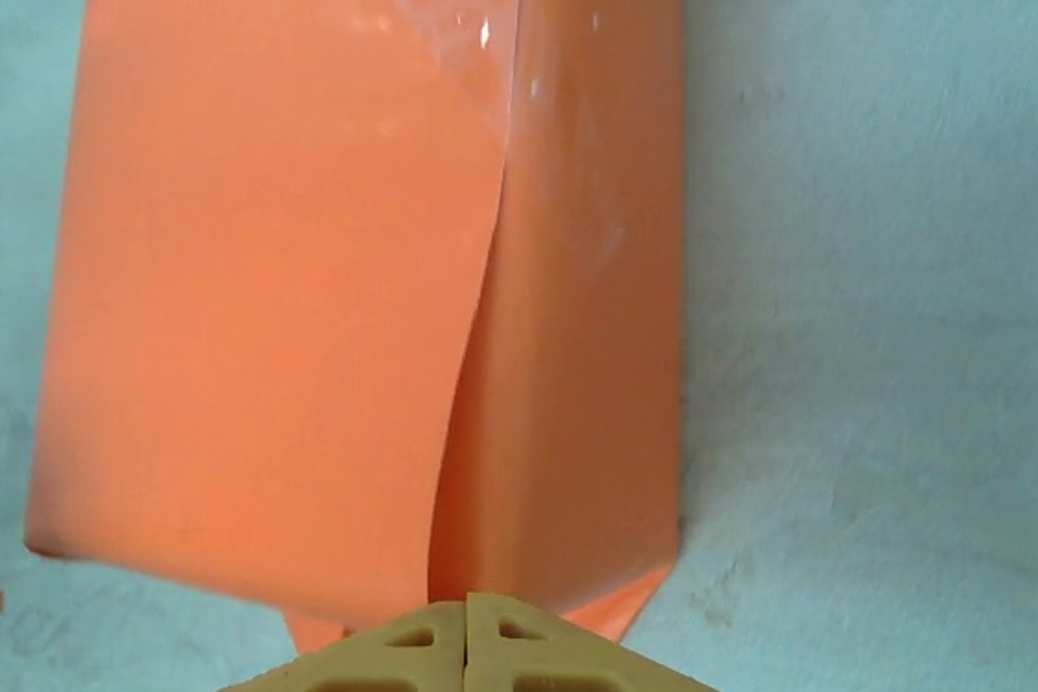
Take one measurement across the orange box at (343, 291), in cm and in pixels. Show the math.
Actual span ≈ 15.5 cm
Edge pixels: (54, 291), (680, 291)
Span in pixels = 680 - 54 = 626 px
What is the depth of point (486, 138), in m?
0.114
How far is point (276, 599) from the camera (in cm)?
12.9
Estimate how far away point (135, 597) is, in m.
0.279
